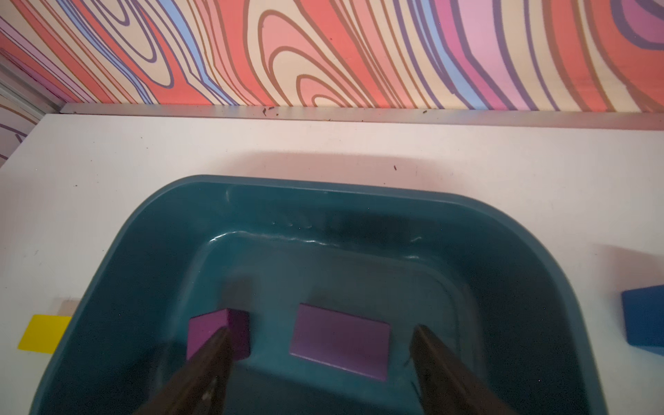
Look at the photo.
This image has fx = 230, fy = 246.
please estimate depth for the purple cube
15.2cm.

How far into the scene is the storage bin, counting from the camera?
13.9cm.

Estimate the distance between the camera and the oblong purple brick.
14.6cm.

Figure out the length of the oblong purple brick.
6.1cm.

